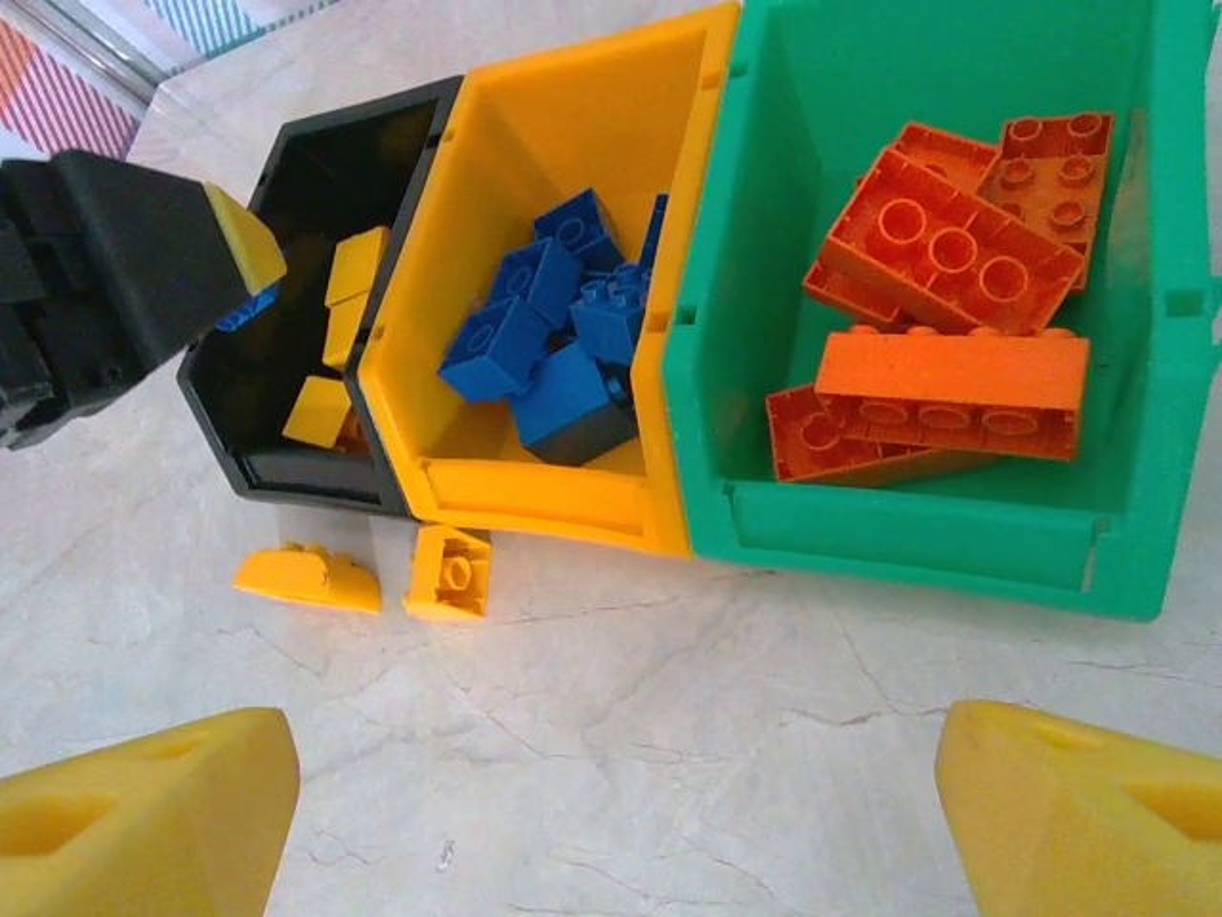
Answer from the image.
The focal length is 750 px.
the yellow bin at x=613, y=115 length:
18.1 centimetres
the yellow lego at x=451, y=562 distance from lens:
28.9 centimetres
